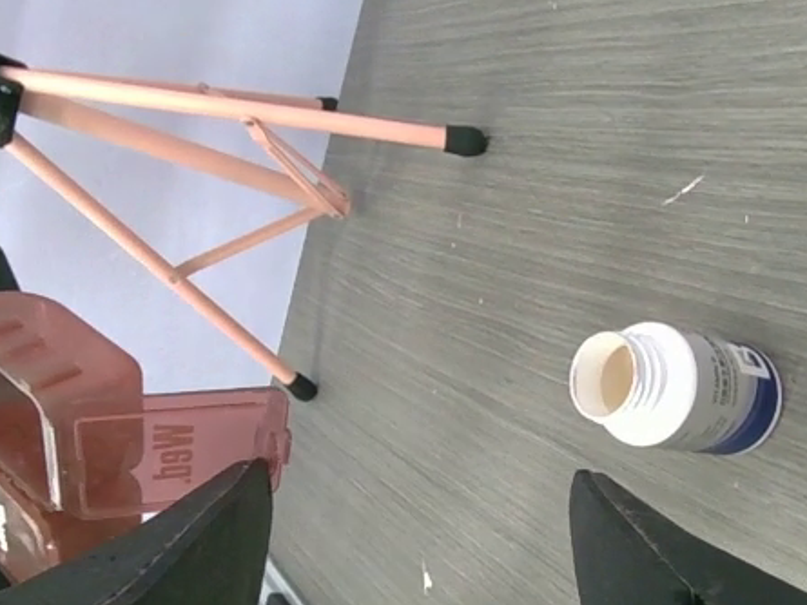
The physical width of the white bottle at pixel (679,390) comes out to 4 cm.
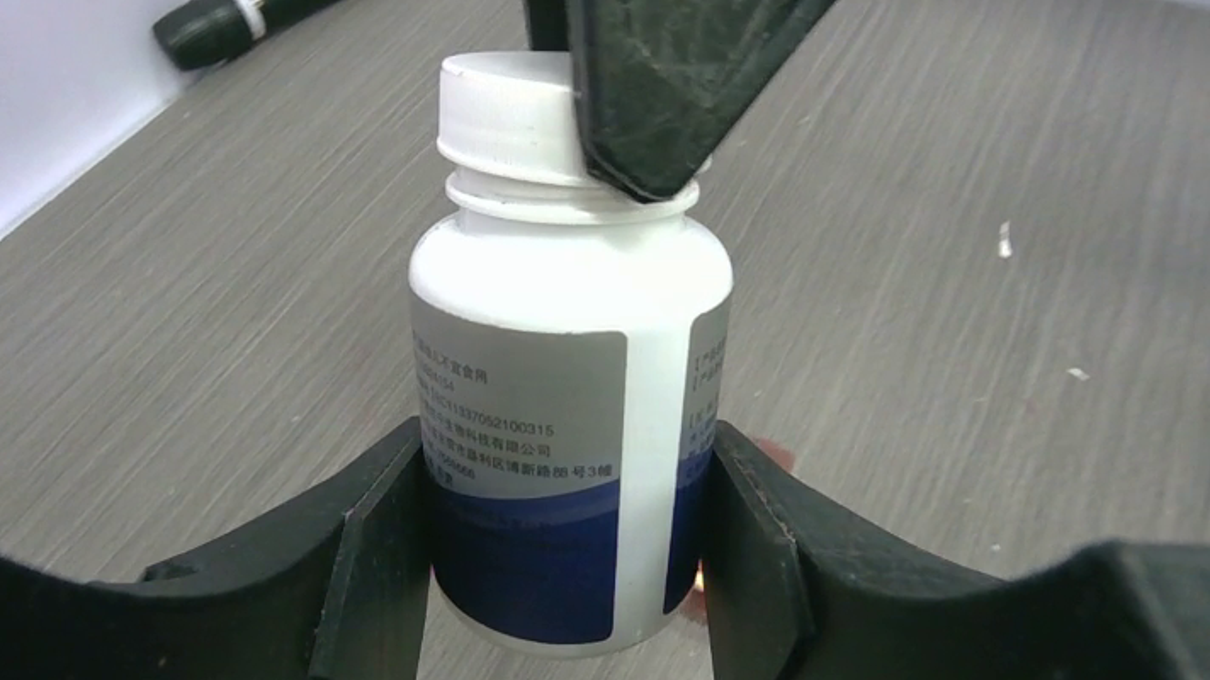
The physical width of the white plastic pill bottle at pixel (570,279) comes out to 4 cm.
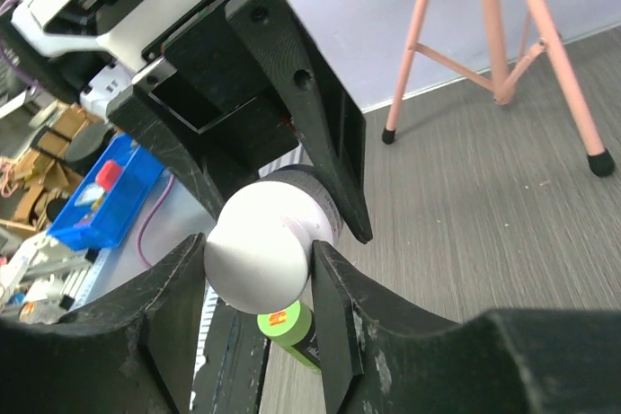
The physical width of the white pill bottle at pixel (280,214) comes out to 4 cm.
